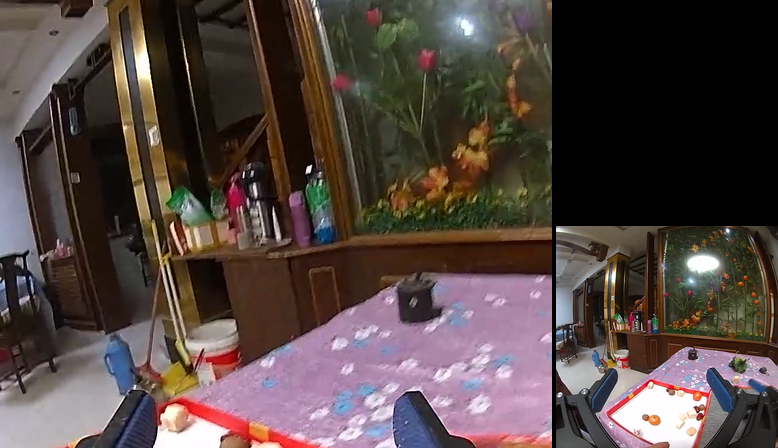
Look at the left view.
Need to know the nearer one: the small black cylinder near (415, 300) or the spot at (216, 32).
The small black cylinder near (415, 300)

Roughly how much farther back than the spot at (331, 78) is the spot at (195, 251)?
0.47 meters

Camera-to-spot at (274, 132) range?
1.79 meters

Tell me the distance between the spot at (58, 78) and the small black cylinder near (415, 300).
3.95 meters

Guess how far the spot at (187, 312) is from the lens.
2.32 meters

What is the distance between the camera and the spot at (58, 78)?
3.41 meters

